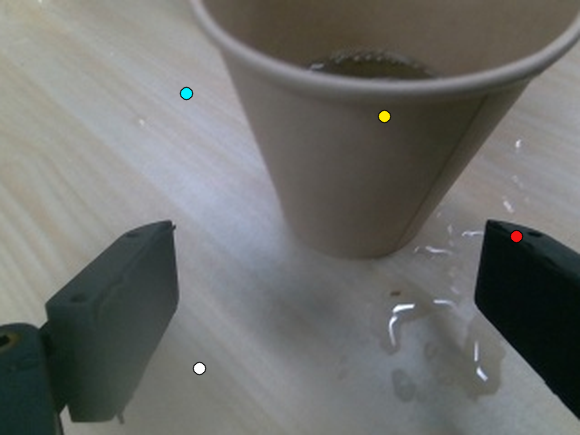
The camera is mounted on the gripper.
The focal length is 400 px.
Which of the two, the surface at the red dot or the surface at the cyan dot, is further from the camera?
The surface at the cyan dot.
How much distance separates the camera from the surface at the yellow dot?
62 mm.
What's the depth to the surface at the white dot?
118 mm.
